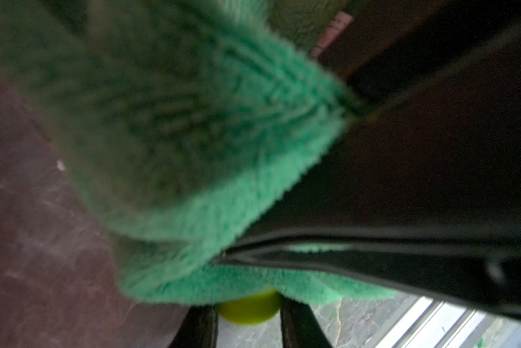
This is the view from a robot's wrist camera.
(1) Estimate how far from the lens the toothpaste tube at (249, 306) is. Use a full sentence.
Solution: The range from the camera to the toothpaste tube at (249, 306) is 7.3 cm.
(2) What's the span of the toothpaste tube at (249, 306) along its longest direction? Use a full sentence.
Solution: The overall length of the toothpaste tube at (249, 306) works out to 2.1 cm.
